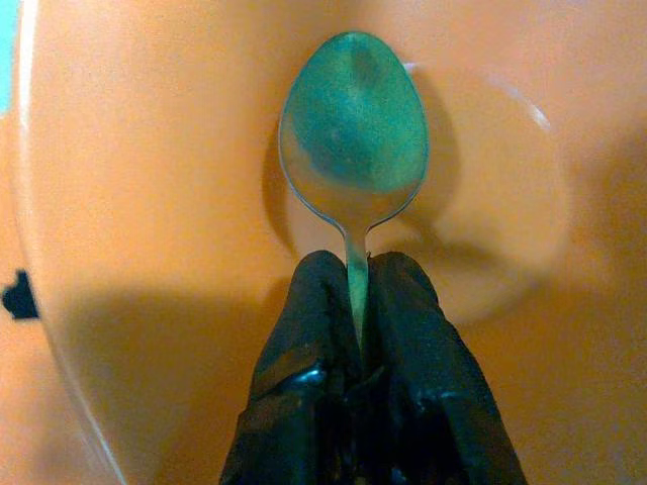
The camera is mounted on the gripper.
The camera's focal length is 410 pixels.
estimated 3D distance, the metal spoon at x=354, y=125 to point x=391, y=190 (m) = 0.02
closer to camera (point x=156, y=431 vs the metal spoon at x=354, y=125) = point x=156, y=431
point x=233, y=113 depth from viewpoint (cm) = 11
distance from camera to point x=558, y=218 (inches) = 5
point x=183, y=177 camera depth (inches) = 4
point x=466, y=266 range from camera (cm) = 13
